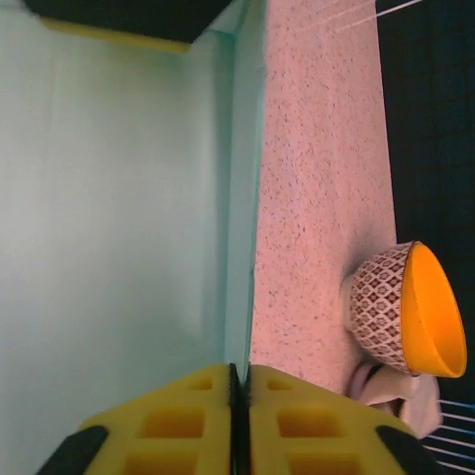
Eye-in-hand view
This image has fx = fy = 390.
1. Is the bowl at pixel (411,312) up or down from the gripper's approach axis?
Down.
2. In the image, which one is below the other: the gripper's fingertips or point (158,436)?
Point (158,436).
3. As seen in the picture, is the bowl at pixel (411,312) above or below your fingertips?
Above.
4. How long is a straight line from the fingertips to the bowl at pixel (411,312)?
Around 232 mm.
